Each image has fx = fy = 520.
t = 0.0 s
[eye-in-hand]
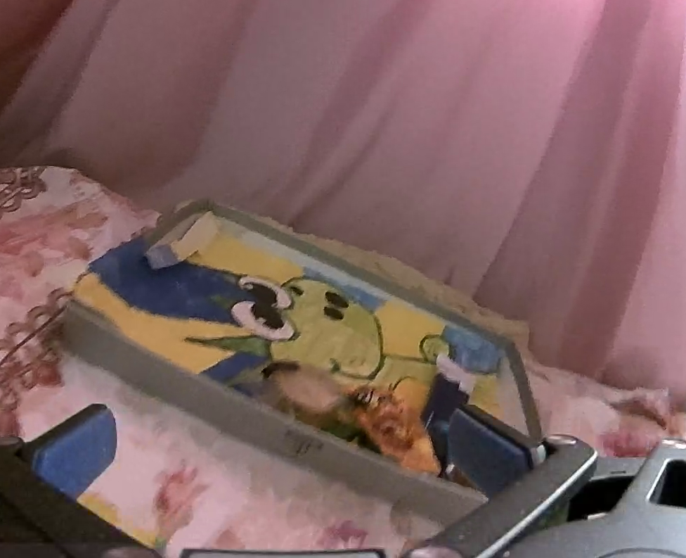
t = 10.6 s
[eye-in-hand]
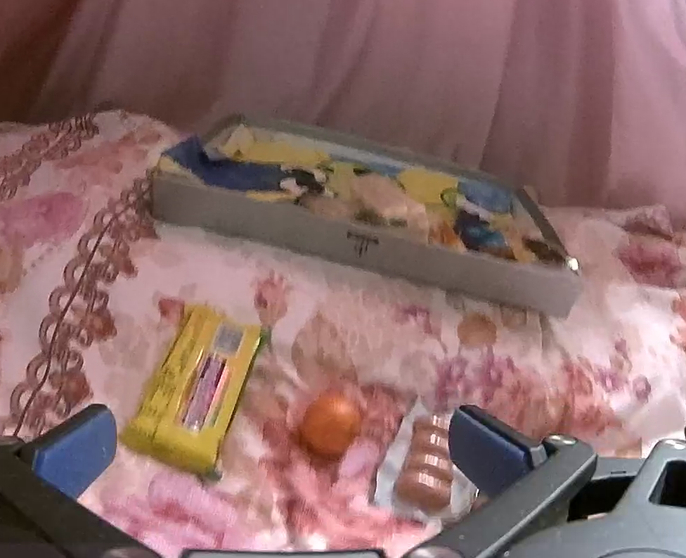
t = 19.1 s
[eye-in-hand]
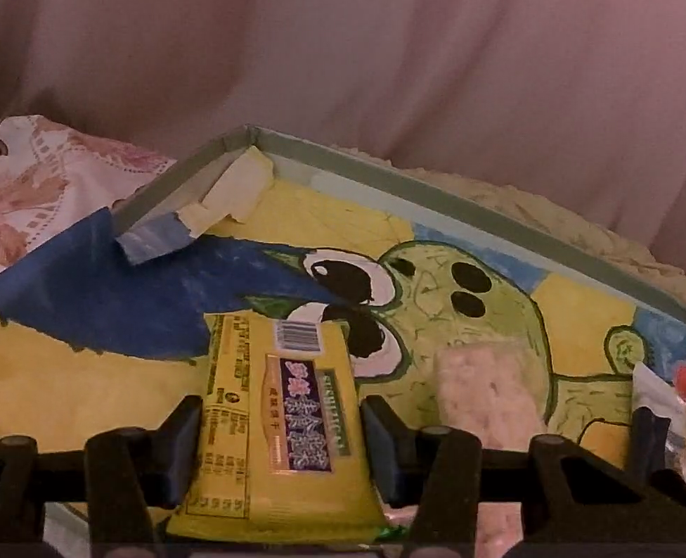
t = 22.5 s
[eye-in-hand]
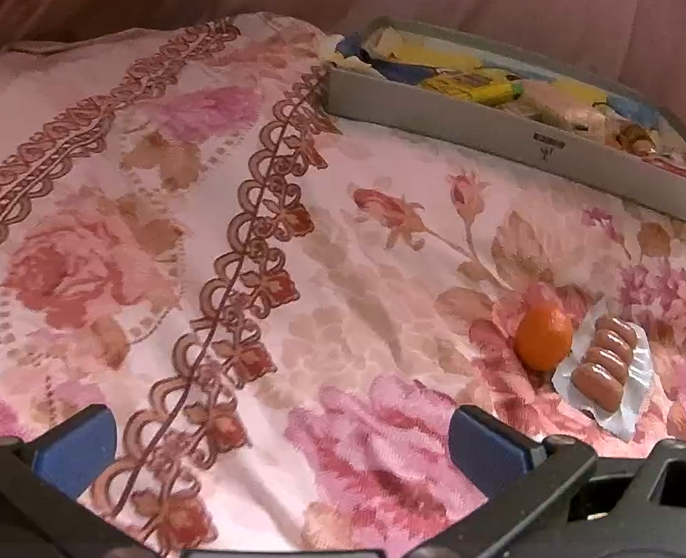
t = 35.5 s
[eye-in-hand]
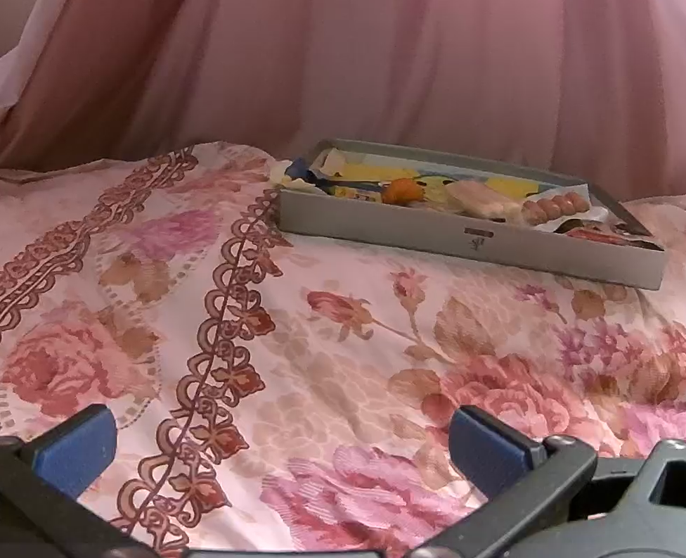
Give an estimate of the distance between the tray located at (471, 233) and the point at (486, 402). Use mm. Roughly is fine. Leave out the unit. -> 142
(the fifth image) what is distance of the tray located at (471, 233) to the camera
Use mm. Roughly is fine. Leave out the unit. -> 413
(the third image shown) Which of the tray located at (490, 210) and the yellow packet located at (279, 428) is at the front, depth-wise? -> yellow packet
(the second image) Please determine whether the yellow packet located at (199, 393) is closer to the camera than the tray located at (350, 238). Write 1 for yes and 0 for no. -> 1
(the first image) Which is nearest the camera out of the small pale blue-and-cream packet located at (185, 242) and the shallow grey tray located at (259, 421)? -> shallow grey tray
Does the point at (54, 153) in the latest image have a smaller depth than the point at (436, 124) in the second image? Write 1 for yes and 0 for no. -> 1
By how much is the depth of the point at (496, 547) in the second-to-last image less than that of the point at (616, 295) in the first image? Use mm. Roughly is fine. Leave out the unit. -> 477
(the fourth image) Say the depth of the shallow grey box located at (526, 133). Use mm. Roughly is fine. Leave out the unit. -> 350
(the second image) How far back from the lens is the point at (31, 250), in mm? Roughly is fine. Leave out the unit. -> 314
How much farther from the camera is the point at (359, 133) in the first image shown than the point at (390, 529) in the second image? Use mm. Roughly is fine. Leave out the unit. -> 304
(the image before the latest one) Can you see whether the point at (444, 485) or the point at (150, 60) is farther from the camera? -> point at (150, 60)
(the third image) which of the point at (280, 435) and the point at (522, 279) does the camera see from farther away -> point at (522, 279)
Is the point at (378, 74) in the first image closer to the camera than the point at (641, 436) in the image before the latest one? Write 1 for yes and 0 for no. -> 0
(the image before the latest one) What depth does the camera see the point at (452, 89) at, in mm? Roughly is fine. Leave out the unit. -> 386
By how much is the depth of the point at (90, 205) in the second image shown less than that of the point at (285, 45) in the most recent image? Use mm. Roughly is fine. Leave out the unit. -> 297
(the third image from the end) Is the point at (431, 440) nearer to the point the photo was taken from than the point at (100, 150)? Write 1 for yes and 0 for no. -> 1
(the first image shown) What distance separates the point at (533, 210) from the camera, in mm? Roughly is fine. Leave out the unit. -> 621
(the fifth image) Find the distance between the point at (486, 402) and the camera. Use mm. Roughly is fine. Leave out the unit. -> 335
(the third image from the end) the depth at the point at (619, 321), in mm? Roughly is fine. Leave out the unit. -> 293
